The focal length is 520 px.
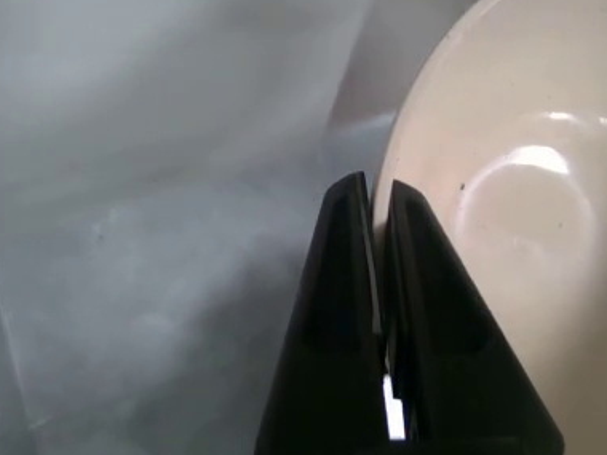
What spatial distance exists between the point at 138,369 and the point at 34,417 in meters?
0.133

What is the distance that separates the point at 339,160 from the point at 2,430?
517 mm

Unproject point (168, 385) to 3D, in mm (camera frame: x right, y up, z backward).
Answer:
(-171, -201, -679)

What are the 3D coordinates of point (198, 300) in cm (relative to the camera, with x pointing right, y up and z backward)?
(-13.3, -9.4, -68.4)

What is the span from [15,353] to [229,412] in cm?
27.0

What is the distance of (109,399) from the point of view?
2.199ft

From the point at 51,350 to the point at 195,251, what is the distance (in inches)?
8.26

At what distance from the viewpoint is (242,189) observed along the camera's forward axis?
0.696 m

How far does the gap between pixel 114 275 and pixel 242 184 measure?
0.645 ft

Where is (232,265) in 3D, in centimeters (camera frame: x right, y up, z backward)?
(-9.1, -5.0, -69.0)

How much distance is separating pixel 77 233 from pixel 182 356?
0.202 metres

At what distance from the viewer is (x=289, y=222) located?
2.302 ft

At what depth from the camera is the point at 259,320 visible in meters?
0.693

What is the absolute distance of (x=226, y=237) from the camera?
69.0 cm

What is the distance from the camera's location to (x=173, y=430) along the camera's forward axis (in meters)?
0.678

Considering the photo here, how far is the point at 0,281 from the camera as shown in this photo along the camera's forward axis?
25.66 inches

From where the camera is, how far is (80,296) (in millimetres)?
665

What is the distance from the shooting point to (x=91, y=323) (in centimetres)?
66.7
